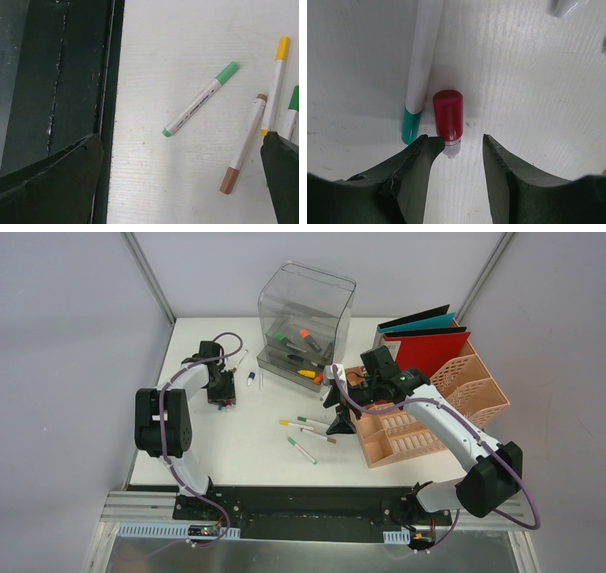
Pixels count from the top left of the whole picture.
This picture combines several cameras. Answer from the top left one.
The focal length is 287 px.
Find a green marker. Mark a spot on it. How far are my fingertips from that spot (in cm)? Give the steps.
Where the fingertips would meet: pixel (181, 140), depth ≈ 14.9 cm
Green marker: pixel (200, 99), depth ≈ 35.0 cm
Ahead = object depth - fingertip depth = 35.0 - 14.9 = 20.1 cm
Right of the fingertips ≈ 2.1 cm
Down from the fingertips ≈ -2.7 cm
Total distance = sqrt(ahead^2 + right^2 + down^2) = sqrt(20.1^2 + 2.1^2 + (-2.7)^2) = 20.4 cm
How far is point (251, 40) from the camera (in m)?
0.360
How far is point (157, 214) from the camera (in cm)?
34.0
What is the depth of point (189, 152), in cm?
34.7
